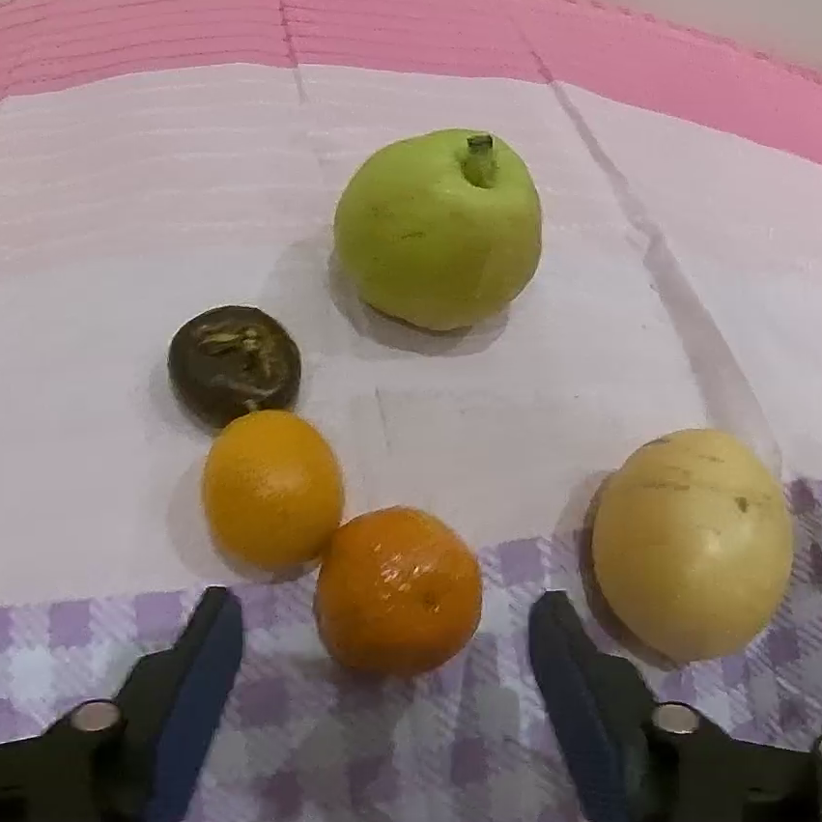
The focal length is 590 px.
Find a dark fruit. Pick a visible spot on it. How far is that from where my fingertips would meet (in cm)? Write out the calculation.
Where the fingertips would meet: at (381, 598), depth ~ 13.1 cm
Dark fruit: at (233, 360), depth ~ 15.8 cm
Forward = object depth - fingertip depth = 15.8 - 13.1 = 2.7 cm
Right of the fingertips ~ -4.1 cm
Down from the fingertips ~ -5.8 cm
Total distance = sqrt(forward**2 + right**2 + down**2) = sqrt(2.7**2 + (-4.1)**2 + (-5.8)**2) = 7.6 cm
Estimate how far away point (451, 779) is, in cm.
14.0
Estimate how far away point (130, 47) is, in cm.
24.5
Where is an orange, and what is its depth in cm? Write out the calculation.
Pixel: (399, 586)
Opposite edges: (398, 507), (398, 675)
Span in the image = 675 - 507 = 168 px
Actual span ~ 4.0 cm
Distance = focal length * actual span / span in the image = 590 * 4.0 / 168 = 14.0 cm
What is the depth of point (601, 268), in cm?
22.5
